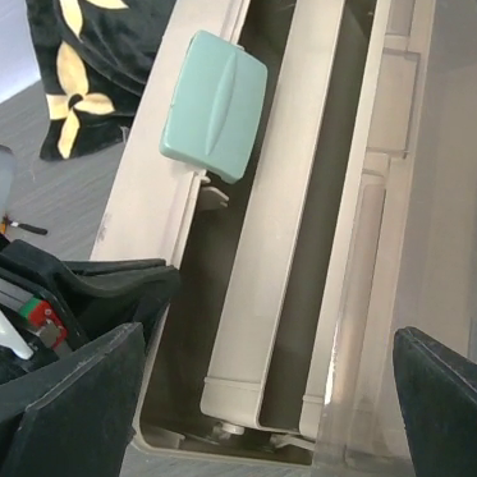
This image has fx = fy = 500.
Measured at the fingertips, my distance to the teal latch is 191 millimeters.
